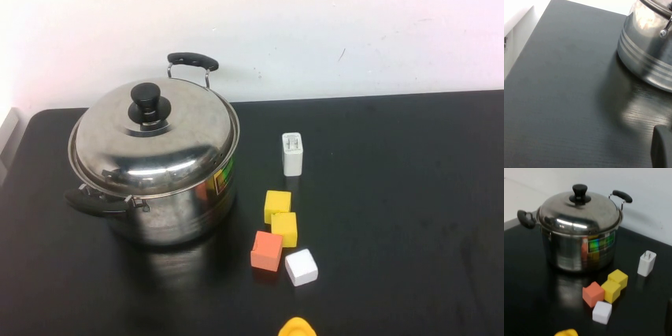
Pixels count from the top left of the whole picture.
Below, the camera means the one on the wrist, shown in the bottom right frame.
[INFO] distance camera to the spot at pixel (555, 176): 37 in
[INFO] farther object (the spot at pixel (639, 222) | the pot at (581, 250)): The spot at pixel (639, 222)
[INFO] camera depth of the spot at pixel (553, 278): 22 in
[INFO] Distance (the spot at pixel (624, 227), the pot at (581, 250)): 14 in
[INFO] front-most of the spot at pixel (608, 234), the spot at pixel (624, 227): The spot at pixel (608, 234)
